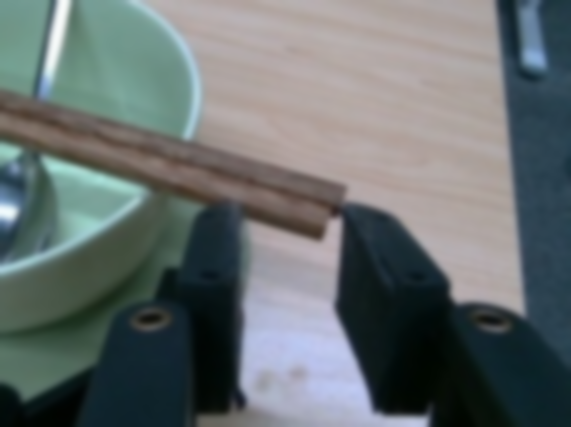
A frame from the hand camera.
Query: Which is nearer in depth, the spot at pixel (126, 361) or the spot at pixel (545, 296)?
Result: spot at pixel (126, 361)
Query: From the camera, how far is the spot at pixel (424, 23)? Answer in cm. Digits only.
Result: 30.8
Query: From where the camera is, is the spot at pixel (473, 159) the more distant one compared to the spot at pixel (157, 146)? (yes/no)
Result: Yes
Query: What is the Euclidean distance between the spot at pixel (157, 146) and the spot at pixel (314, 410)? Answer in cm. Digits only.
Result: 10.2
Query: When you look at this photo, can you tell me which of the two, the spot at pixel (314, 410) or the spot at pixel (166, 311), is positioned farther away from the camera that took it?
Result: spot at pixel (314, 410)
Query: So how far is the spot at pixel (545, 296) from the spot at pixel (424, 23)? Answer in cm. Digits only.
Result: 87.6
